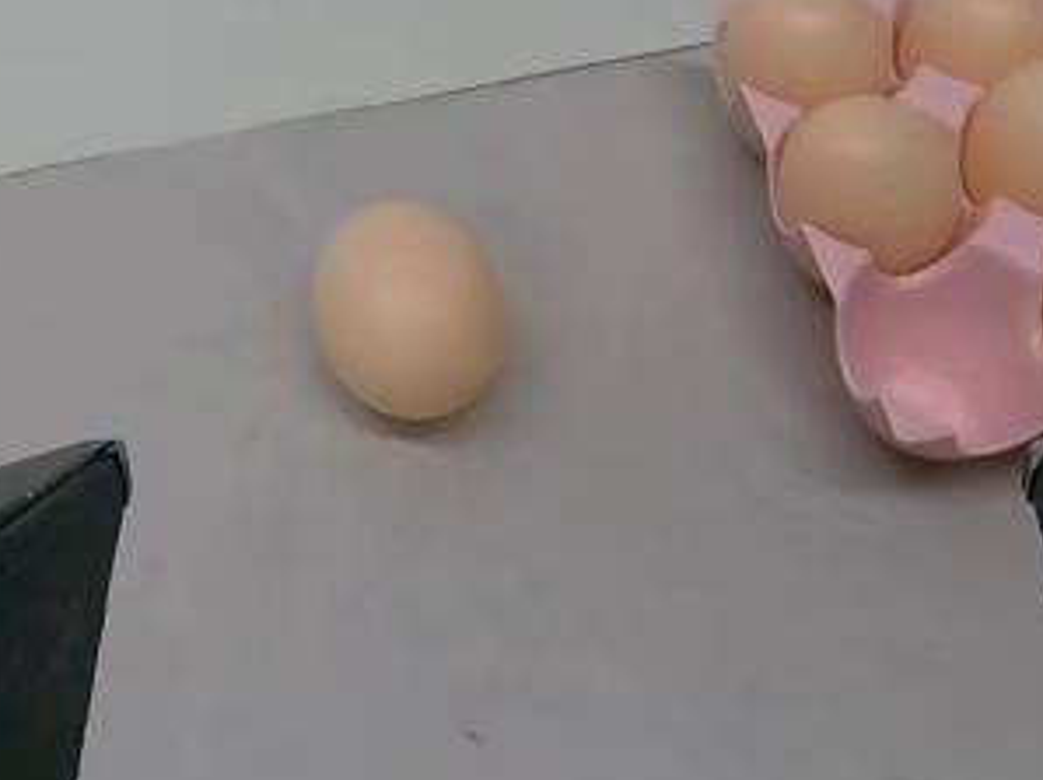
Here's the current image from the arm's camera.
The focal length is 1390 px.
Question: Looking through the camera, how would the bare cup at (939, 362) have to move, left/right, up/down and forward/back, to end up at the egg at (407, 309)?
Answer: Left 11.5cm, up 0.9cm, back 2.6cm.

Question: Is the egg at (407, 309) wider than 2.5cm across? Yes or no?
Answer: Yes.

